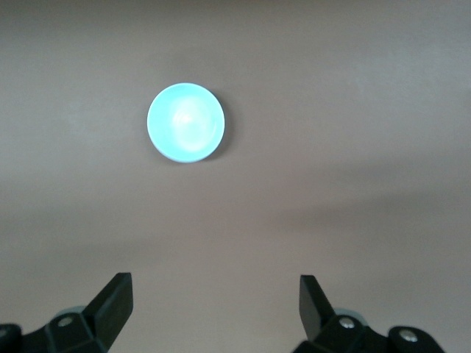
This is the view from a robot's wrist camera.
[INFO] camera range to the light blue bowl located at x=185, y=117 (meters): 0.470
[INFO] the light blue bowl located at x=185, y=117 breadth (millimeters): 121
